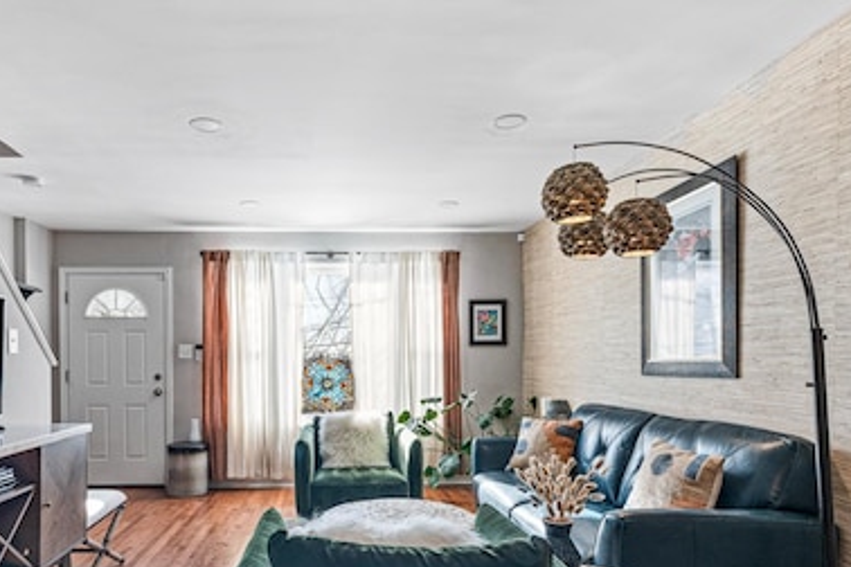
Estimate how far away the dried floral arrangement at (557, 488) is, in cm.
228.3
